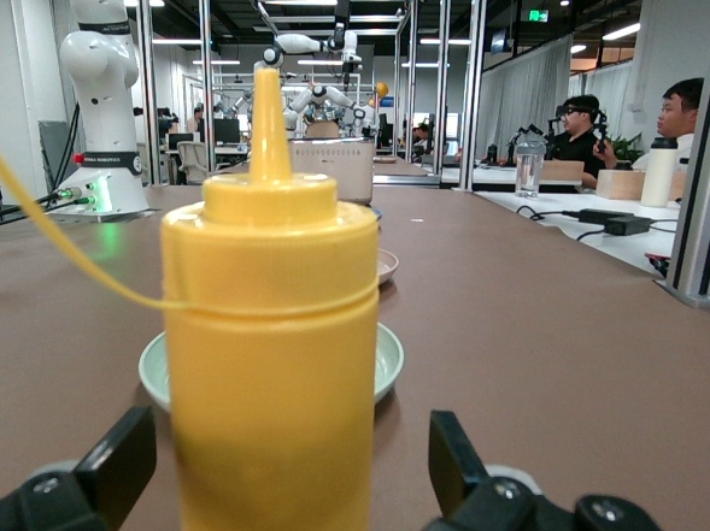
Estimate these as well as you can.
Which gripper-frame move puts the fingers right at the yellow squeeze bottle seen at <271, 259> (centimeters)? Use a full sentence. -> To bring the fingertips to the yellow squeeze bottle seen at <271, 259>, the gripper must move 0.2 cm to the left, 6.4 cm up and 5.1 cm back.
Along the gripper's forward direction, how far do the fingertips have left to the mint-green plate seen at <389, 355> (centimeters)? Use a full sentence. -> The axial distance from the jaws to the mint-green plate seen at <389, 355> is 20.8 cm.
For the mint-green plate seen at <389, 355>, what's the left/right correction for the gripper (centimeters)? Use a full sentence. -> Laterally, the mint-green plate seen at <389, 355> lies away from the gripper tips by 6.4 cm to the right.
